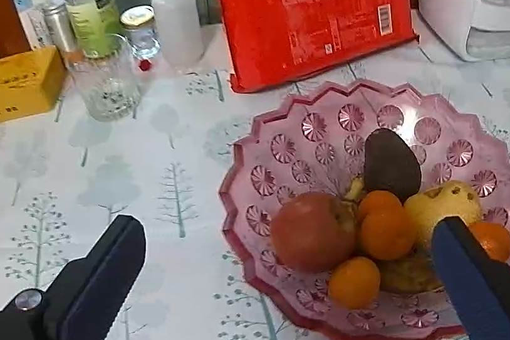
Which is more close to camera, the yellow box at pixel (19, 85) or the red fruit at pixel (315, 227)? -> the red fruit
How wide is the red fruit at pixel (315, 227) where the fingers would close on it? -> 2.6 inches
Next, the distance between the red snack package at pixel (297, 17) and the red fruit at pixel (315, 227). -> 10.7 inches
